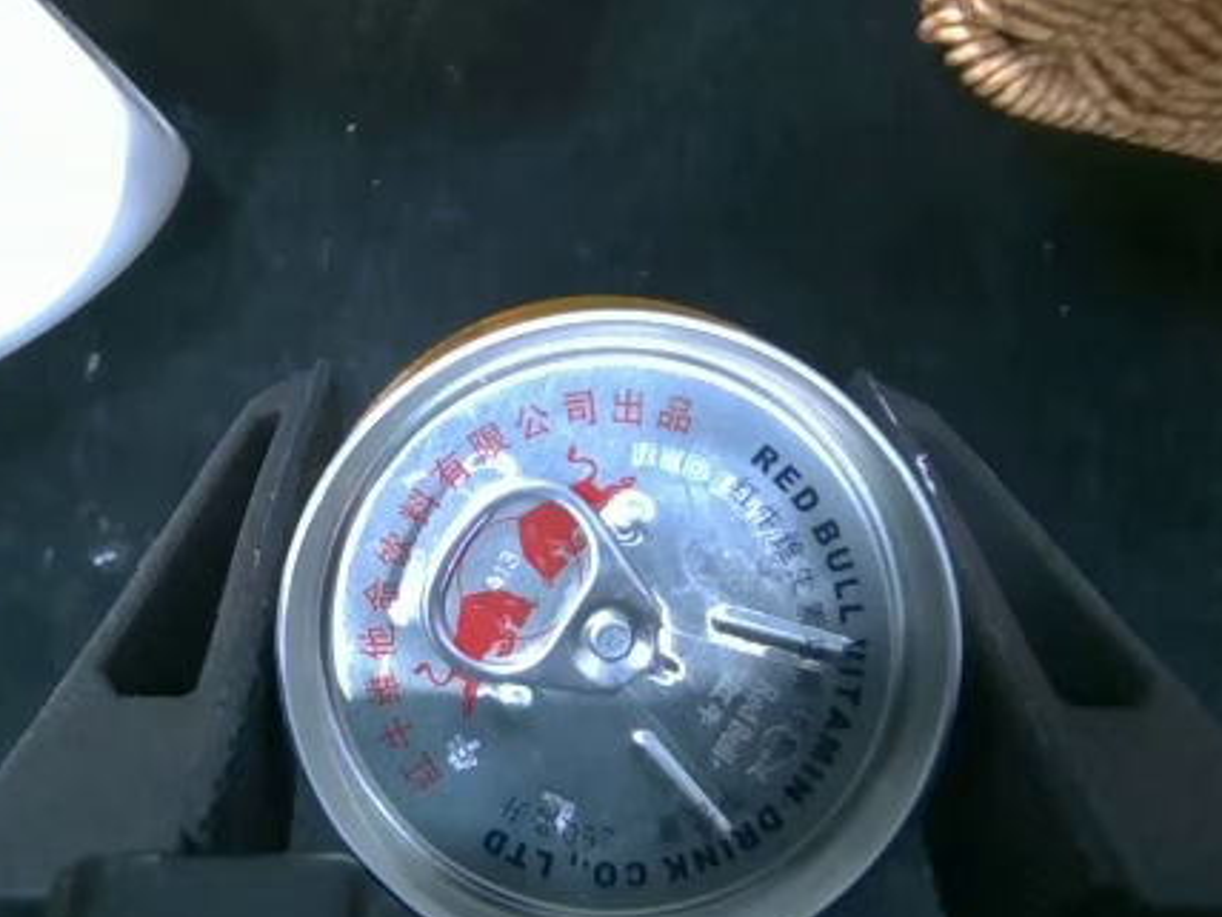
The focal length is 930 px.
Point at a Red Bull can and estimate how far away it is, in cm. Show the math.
Location: (620, 629)
Opposite edges: (278, 625), (957, 625)
Span in the image = 957 - 278 = 679 px
Actual span: about 6.6 cm
Depth = focal length * actual span / span in the image = 930 * 6.6 / 679 = 9.0 cm
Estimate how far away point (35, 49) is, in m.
0.14
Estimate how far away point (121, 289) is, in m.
0.17
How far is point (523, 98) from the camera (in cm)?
16.4
